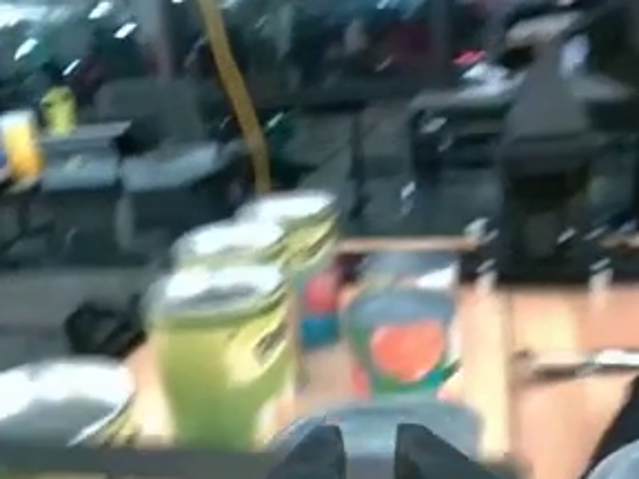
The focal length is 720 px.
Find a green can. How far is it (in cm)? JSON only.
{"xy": [218, 307], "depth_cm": 31.8}
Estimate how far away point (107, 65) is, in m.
3.596
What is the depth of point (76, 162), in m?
2.231
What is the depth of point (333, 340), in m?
0.512
